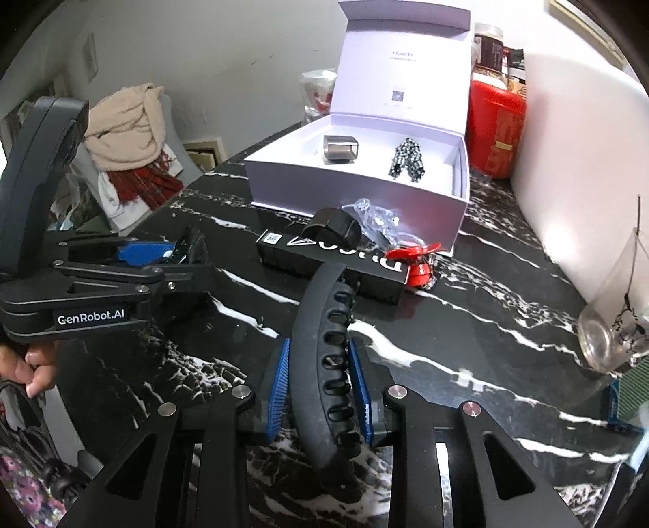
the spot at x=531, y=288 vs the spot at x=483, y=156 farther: The spot at x=483, y=156.
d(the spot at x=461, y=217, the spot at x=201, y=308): 22.2 centimeters.
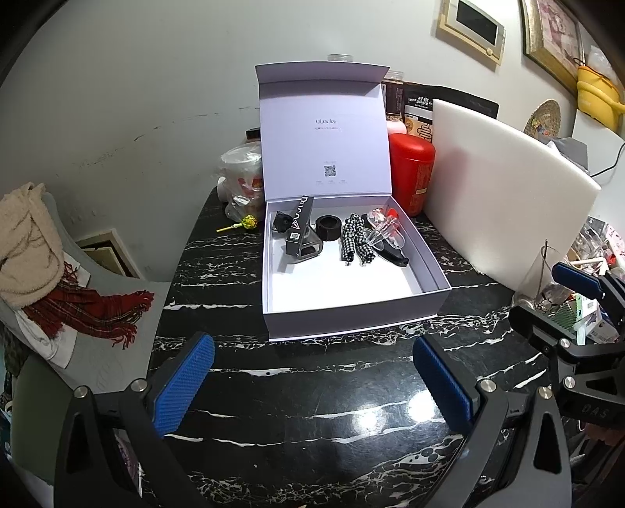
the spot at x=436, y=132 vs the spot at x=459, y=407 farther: The spot at x=436, y=132.
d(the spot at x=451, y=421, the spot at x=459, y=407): 0.9 centimeters.
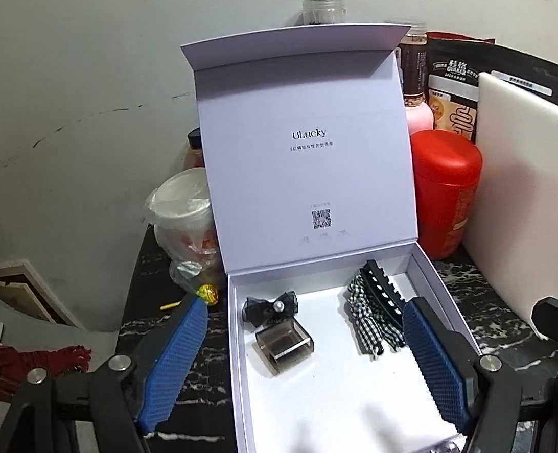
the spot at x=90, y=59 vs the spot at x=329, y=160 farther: The spot at x=90, y=59.
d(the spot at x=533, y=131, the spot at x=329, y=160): 21.8 centimeters.
